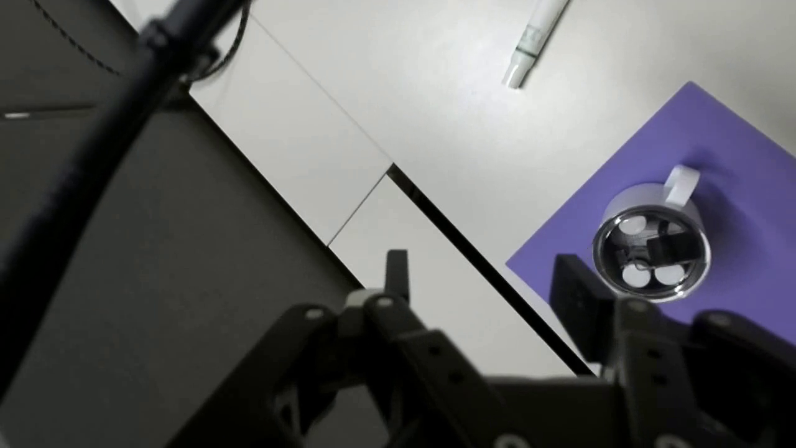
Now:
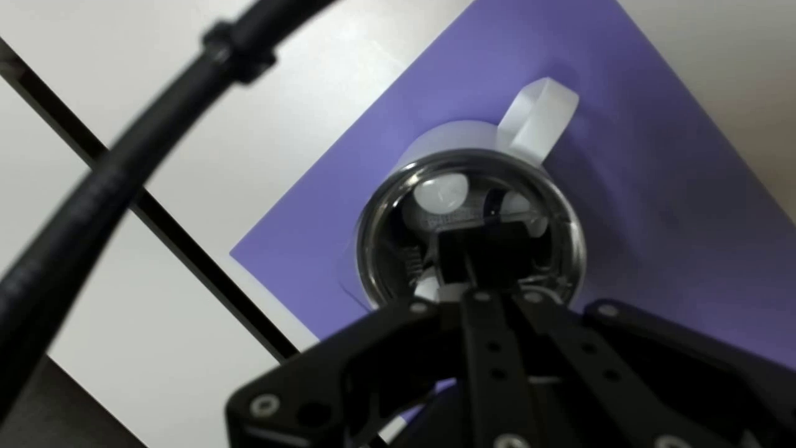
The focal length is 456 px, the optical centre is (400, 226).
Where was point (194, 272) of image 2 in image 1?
[483, 275]
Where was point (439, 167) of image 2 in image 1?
[630, 213]
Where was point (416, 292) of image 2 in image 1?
[624, 272]
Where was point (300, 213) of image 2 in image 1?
[546, 239]
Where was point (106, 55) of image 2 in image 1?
[444, 167]
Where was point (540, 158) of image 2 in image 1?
[682, 205]
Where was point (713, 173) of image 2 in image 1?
out of view
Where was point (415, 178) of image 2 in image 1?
[619, 219]
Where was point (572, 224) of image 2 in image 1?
[700, 235]
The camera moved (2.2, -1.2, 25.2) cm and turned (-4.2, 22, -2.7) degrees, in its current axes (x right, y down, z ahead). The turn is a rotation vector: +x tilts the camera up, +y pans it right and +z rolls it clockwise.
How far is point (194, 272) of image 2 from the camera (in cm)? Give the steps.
Match in image 1: (483, 275)
Lens distortion: small
Corrected for the turn = (483, 275) rotated by (4.2, -22, 2.7) degrees = (304, 241)
Shift in x = 304 − 194 = 110 px
Pixels from centre = 304 − 400 = -96 px
Depth = (focal length × move right − pixels from centre × move ahead) / shift = (456 × 2.2 − (-96) × 25.2) / 110 = (1003.2 − (-2419.2)) / 110 = 3422.4 / 110 = 31.1 cm
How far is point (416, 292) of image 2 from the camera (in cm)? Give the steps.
Match in image 1: (624, 272)
Lens distortion: small
Corrected for the turn = (624, 272) rotated by (4.2, -22, 2.7) degrees = (431, 241)
Shift in y = 241 − 292 = -51 px
Pixels from centre = 241 − 226 = 15 px
Depth = (focal length × move down − pixels from centre × move ahead) / shift = (456 × (-1.2) − 15 × 25.2) / (-51) = (-547.2 − 378) / (-51) = -925.2 / (-51) = 18.1 cm
